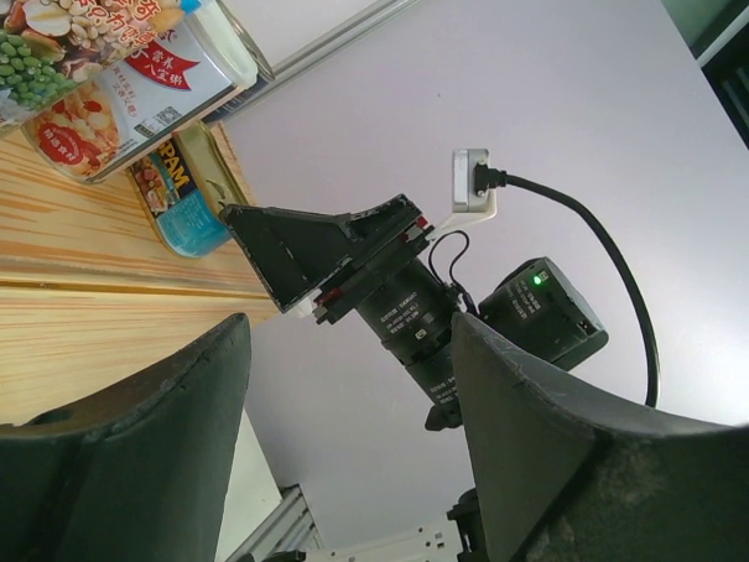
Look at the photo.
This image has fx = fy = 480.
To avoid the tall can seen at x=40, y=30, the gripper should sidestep right.
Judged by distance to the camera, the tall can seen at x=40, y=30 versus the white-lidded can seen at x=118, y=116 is closer.
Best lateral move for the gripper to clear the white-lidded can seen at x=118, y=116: right.
